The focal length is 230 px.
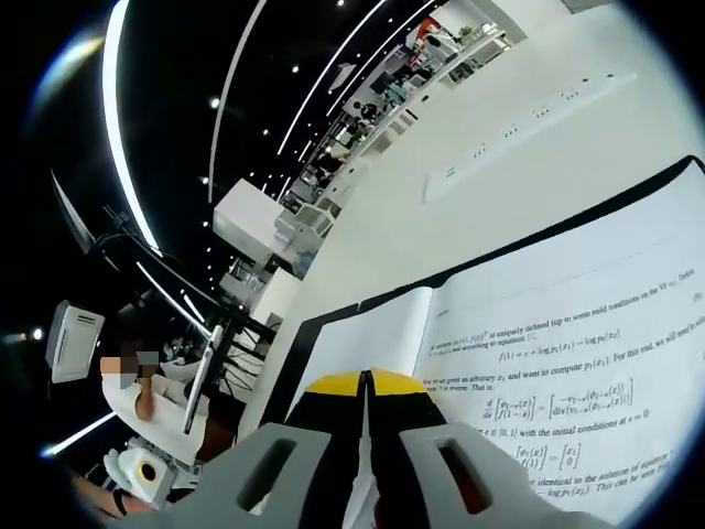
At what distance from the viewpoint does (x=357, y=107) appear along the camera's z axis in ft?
14.775

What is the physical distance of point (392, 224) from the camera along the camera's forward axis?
0.286m

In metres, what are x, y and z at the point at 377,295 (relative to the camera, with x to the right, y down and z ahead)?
(0.014, 0.024, 0.212)

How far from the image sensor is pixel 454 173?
217 mm

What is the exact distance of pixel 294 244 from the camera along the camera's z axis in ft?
12.984

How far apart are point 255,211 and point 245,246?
74.2 cm

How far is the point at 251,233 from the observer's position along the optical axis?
13.076ft

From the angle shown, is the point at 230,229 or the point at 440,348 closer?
the point at 440,348

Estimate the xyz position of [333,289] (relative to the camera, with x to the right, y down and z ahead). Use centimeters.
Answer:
(-4.1, 2.9, 33.6)

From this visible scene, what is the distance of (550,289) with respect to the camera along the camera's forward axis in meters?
0.068

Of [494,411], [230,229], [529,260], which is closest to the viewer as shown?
[494,411]

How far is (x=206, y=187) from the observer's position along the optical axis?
3339 millimetres

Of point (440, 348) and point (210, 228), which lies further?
point (210, 228)

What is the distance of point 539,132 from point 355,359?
0.240 metres

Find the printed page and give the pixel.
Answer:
(574, 342)

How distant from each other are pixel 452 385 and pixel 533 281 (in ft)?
0.179

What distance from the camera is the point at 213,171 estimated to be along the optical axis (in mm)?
3125

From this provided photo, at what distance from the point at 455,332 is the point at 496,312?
0.072 ft
